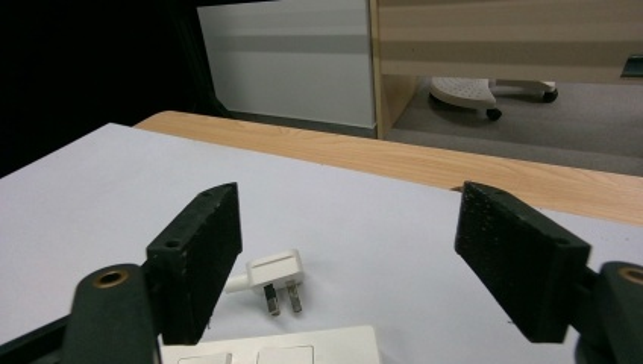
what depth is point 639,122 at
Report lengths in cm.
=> 145.3 cm
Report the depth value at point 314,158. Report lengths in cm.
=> 40.9 cm
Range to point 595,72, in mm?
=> 1119 mm
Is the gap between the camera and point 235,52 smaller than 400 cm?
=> yes
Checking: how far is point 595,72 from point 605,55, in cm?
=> 5.7 cm
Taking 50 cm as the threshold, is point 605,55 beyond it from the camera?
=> yes
